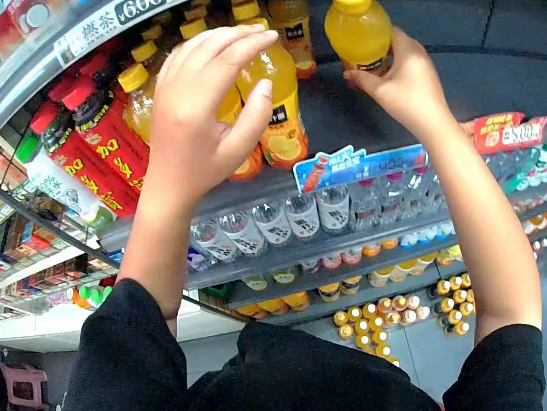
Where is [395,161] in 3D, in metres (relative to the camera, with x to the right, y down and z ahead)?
(0.173, -0.066, 0.378)

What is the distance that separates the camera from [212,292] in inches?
35.19

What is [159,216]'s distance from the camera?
8.70 inches

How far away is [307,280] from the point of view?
0.961 metres

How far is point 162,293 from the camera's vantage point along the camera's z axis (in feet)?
0.883

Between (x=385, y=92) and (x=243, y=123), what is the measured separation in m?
0.160

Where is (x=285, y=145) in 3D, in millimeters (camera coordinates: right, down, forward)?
(14, -74, 349)

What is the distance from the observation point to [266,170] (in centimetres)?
39.5

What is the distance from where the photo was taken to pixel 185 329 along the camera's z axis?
101.5cm

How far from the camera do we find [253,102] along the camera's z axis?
7.19 inches

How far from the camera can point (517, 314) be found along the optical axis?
0.602 ft

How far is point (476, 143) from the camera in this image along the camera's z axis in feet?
1.182

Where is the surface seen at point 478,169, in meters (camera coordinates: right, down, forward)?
(0.196, -0.040, 0.221)
